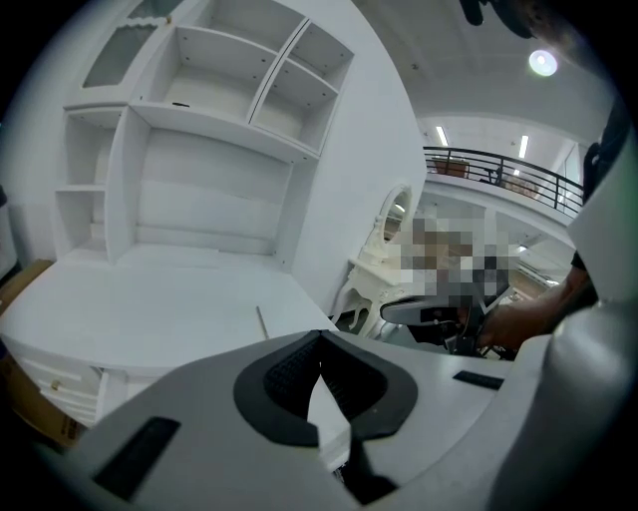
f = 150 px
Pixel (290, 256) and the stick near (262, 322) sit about 37 cm from each other.
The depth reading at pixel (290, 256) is 68 cm.
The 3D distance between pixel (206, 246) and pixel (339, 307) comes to 121 cm.
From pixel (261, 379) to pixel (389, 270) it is 143 cm.
